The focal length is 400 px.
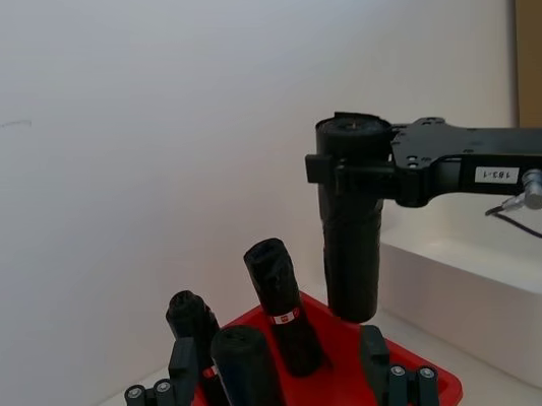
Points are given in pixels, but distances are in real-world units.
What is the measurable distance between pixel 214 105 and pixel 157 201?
0.466 ft

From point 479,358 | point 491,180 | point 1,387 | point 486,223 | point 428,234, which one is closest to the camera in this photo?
point 491,180

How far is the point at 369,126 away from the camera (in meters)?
0.264

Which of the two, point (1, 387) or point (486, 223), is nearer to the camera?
point (1, 387)

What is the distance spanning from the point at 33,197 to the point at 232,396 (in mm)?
309

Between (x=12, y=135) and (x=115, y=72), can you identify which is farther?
(x=115, y=72)

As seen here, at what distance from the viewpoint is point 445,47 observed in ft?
2.299

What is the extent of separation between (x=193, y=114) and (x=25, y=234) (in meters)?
0.236

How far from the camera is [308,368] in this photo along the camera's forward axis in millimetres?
440

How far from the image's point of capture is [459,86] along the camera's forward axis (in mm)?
734

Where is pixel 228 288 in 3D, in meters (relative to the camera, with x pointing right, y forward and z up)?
(-0.061, 0.565, -0.122)

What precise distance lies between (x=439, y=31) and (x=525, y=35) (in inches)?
7.47

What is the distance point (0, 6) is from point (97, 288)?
12.35 inches

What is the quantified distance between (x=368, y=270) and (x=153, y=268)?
0.308 meters

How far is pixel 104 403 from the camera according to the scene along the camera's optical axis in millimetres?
497

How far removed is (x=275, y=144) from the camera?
1.854 feet

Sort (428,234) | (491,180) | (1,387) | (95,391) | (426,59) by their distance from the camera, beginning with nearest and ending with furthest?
(491,180), (1,387), (95,391), (428,234), (426,59)

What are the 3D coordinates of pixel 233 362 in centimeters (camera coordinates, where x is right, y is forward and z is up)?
(-2.6, 26.8, -10.8)

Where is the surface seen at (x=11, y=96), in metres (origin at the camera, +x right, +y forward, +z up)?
(-0.266, 0.403, 0.109)

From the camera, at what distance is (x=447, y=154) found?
22.6 centimetres

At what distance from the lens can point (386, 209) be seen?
589 mm

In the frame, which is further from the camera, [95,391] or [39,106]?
[95,391]

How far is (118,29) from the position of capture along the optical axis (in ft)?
1.460
